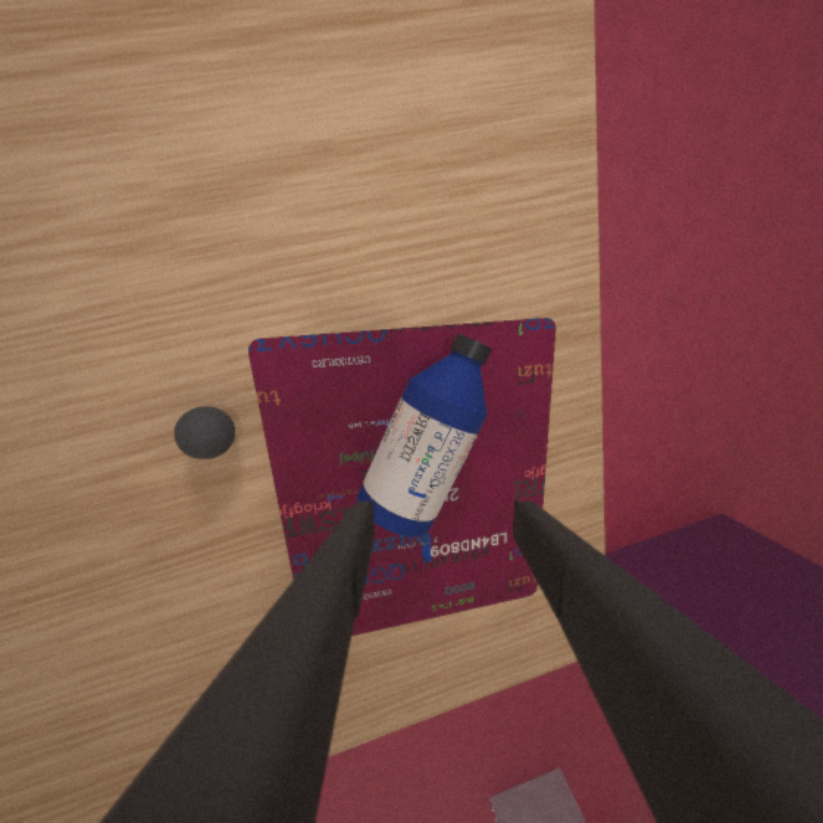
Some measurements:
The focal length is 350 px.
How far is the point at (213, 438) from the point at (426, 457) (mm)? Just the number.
152
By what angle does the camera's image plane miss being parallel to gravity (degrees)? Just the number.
69
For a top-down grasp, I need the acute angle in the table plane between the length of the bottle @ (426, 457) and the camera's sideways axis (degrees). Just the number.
65
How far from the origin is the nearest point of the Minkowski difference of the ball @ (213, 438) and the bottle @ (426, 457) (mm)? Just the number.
105
